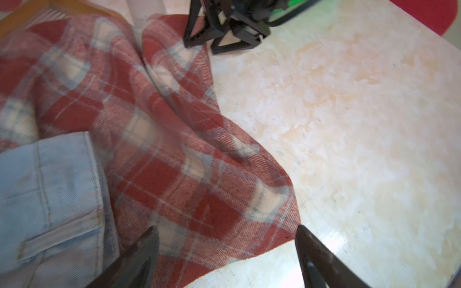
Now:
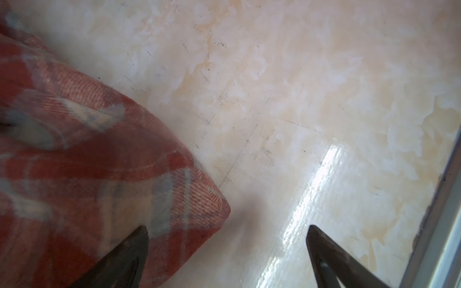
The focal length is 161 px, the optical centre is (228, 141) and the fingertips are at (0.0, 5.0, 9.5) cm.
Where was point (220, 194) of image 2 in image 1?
[299, 213]
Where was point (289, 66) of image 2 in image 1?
[359, 152]
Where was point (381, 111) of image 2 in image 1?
[416, 211]
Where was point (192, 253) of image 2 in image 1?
[275, 247]
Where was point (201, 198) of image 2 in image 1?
[295, 209]
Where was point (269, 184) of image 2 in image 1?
[330, 223]
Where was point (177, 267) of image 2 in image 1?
[263, 251]
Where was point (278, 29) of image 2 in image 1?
[356, 127]
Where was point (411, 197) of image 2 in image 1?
[429, 280]
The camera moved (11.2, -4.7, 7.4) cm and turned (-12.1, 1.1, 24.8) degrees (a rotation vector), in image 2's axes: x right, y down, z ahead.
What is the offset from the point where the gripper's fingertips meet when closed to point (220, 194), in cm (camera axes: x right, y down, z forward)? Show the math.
Same point in image 1: (299, 213)
Lens distortion: small
Corrected for the turn = (299, 213) rotated by (12.1, -1.1, -24.8) degrees = (307, 143)
Parallax in x = 307 - 220 = 87 px
Pixels from centre = 307 - 228 = 79 px
Depth = (focal length * move right - pixels from centre * move ahead) / parallax = (161 * 11.2 - 79 * 7.4) / 87 = (1803.2 - 584.6) / 87 = 1218.6 / 87 = 14.0 cm
Right of the camera: about -0.7 cm
Down from the camera: about 4.3 cm
From the fingertips = (right, down, depth) - fingertips = (-0.7, 4.3, 14.0) - (0.0, 5.0, 9.5) = (-0.7, -0.7, 4.5) cm
Is that point where the fingertips would close? no
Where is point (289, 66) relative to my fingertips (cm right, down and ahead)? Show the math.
Same point in image 1: (359, 152)
Lens distortion: small
Corrected for the turn = (359, 152) rotated by (12.1, -1.1, -24.8) degrees = (345, 62)
Parallax in x = 345 - 289 = 56 px
Pixels from centre = 345 - 228 = 117 px
Depth = (focal length * move right - pixels from centre * move ahead) / parallax = (161 * 11.2 - 117 * 7.4) / 56 = (1803.2 - 865.8) / 56 = 937.4 / 56 = 16.7 cm
Right of the camera: about 6.4 cm
Down from the camera: about -7.3 cm
From the fingertips = (right, down, depth) - fingertips = (6.4, -7.3, 16.7) - (0.0, 5.0, 9.5) = (6.4, -12.3, 7.2) cm
Is that point where the fingertips would close? no
